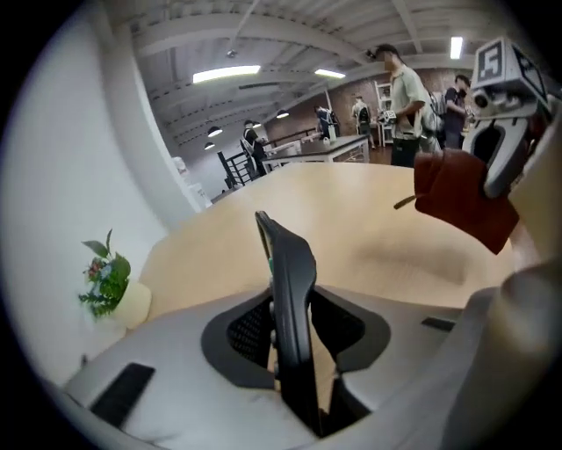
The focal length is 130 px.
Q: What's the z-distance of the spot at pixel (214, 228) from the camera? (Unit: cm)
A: 40 cm
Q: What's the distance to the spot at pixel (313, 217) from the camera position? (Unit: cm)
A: 32 cm
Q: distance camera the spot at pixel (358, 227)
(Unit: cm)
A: 25 cm
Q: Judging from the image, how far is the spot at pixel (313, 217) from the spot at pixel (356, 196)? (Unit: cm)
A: 14 cm
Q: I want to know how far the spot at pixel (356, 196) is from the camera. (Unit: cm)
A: 34 cm
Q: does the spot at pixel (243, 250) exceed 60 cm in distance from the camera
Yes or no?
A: No
